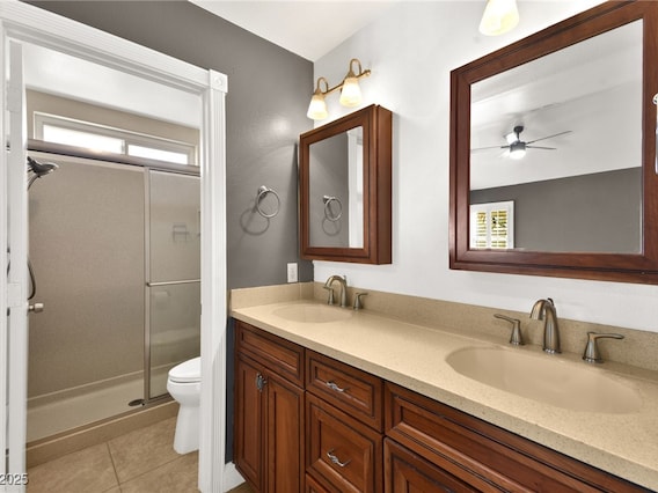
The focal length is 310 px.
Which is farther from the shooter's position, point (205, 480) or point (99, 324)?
point (99, 324)

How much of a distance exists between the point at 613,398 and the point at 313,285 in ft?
5.02

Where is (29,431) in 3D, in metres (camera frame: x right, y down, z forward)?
(-1.93, 1.19, 2.01)

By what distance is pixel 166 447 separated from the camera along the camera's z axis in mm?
2021

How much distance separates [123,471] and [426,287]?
201cm

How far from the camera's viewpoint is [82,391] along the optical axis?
2469mm

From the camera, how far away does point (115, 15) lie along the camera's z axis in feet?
4.56

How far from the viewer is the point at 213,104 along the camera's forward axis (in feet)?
5.37

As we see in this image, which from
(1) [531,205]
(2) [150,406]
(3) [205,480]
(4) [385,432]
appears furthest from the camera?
(2) [150,406]

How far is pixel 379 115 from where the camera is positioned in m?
1.56

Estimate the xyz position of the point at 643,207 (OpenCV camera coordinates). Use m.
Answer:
(0.90, -0.11, 0.86)

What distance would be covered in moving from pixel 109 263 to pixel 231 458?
6.23ft

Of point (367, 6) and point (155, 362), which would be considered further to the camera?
point (155, 362)

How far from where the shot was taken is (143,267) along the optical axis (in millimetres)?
2736

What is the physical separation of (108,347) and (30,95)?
82.4 inches

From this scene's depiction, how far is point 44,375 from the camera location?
2347 mm

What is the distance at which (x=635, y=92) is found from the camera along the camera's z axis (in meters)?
0.88

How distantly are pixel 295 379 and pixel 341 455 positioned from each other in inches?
12.7

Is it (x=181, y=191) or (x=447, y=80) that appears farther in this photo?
(x=181, y=191)

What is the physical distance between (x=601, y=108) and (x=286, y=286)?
1647mm

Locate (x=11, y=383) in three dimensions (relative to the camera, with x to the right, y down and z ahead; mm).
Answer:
(-1258, 545, 1240)

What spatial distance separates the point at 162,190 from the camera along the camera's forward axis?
272 centimetres

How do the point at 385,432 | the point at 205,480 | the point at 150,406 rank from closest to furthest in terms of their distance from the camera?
the point at 385,432
the point at 205,480
the point at 150,406
